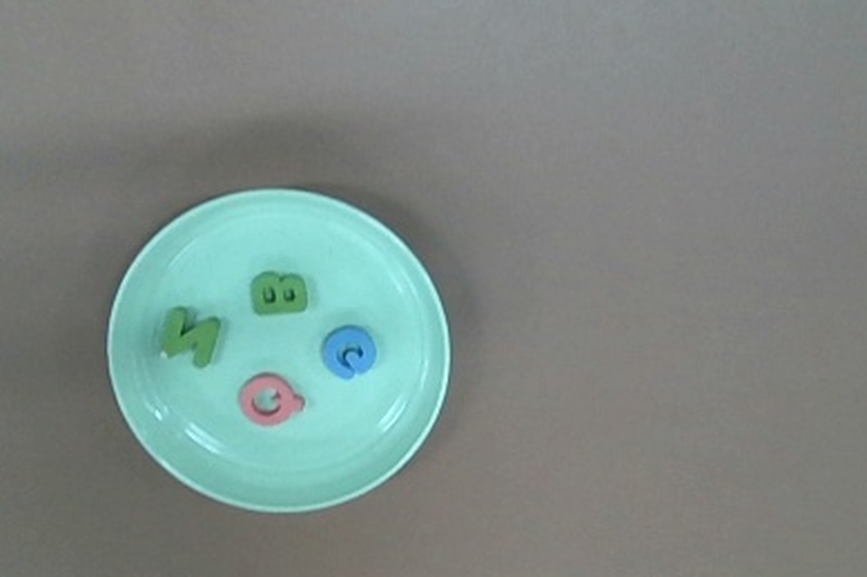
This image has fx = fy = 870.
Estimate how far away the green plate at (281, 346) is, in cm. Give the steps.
Physical span ≈ 19.8 cm
Edge pixels: (108, 350), (449, 350)
Apparent span = 449 − 108 = 341 px
Distance from the camera = focal length × physical span / apparent span = 870 × 19.8 / 341 = 50.5 cm
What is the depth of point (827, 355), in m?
0.541
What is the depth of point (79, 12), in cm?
47.1
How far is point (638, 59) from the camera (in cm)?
48.9
